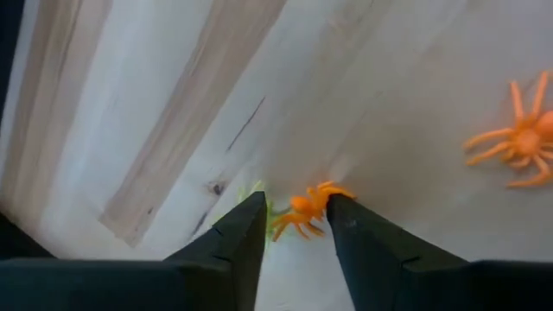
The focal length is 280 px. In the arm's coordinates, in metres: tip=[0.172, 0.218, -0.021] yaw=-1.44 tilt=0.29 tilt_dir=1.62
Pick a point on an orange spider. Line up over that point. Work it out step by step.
Orange spider: at (308, 207)
Going straight down, the gripper lands at: (304, 206)
Gap right in the picture: about 0.004 m
Gap up in the picture: about 0.005 m
Picture right, in the arm's axes = (cos(yaw), sin(yaw)) = (cos(-1.44), sin(-1.44)) = (0.130, -0.991)
Picture up, in the arm's axes = (-sin(yaw), cos(yaw)) = (0.991, 0.130)
Move = gap right * picture right + gap up * picture up = 0.004 * (0.130, -0.991) + 0.005 * (0.991, 0.130) = (0.005, -0.003) m
Goal = tip + move = (0.172, 0.218) + (0.005, -0.003) = (0.177, 0.215) m
Distance to move = sqrt(0.005^2 + (-0.003)^2) = 0.006 m
Lined up already (within 0.02 m)? 0.006 < 0.02, so yes
